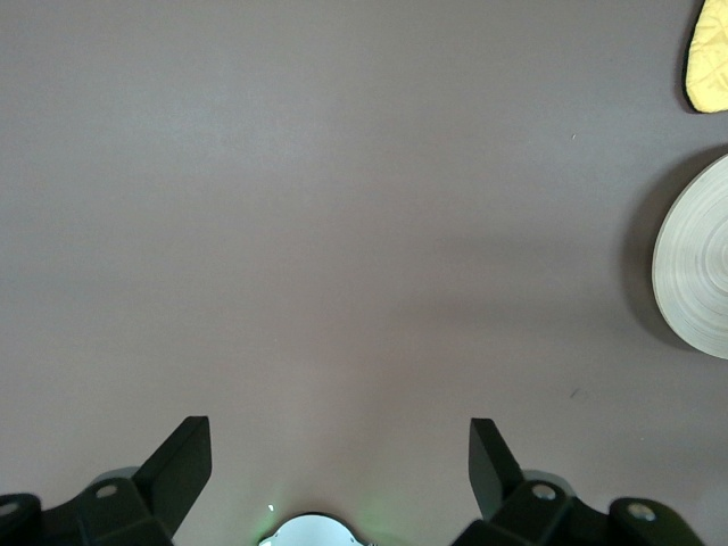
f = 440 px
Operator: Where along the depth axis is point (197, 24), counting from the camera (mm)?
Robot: 564mm
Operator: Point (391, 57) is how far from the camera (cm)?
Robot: 56.9cm
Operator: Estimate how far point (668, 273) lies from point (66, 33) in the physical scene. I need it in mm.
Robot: 863mm
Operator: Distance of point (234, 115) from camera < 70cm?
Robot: Yep
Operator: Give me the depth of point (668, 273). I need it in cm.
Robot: 60.0cm
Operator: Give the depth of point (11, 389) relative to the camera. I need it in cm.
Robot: 68.5cm
